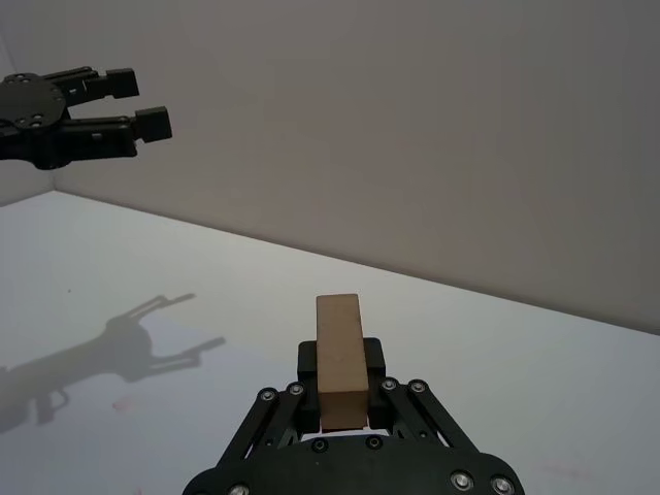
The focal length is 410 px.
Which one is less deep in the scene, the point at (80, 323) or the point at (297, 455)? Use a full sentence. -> Of the point at (80, 323) and the point at (297, 455), the shallower in depth is the point at (297, 455).
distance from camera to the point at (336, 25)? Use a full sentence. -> In camera coordinates, the point at (336, 25) has a depth of 0.407 m.
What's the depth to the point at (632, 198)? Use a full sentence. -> The picture puts the point at (632, 198) at a depth of 0.356 m.
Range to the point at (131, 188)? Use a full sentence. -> Along the camera's viewing axis, the point at (131, 188) is 0.638 m out.
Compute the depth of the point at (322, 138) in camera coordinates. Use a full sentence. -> Looking through the camera, the point at (322, 138) is about 0.463 m away.
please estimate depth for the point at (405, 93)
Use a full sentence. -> From the lens, the point at (405, 93) is about 0.404 m away.
